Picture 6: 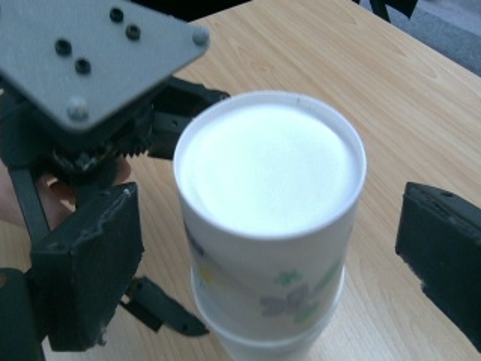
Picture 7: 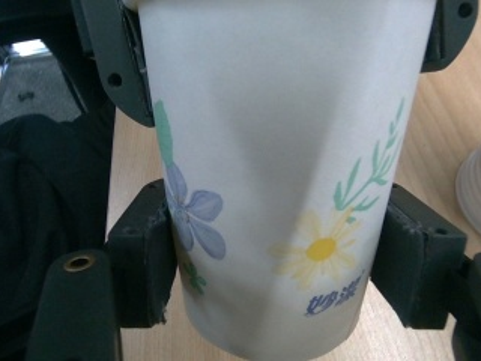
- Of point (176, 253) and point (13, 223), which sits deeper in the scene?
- point (13, 223)
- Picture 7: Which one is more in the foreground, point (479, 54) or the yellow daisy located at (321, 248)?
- the yellow daisy located at (321, 248)
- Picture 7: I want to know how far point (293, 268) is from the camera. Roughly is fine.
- 0.07 m
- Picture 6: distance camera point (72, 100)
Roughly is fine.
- 0.09 m
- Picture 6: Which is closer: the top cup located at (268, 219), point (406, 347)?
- the top cup located at (268, 219)
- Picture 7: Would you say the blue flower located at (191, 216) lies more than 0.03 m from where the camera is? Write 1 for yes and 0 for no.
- 1
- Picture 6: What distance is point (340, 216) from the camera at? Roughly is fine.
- 0.09 m
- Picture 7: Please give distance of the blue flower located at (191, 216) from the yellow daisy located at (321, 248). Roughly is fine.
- 0.03 m
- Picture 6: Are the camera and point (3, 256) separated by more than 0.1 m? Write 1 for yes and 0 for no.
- 1
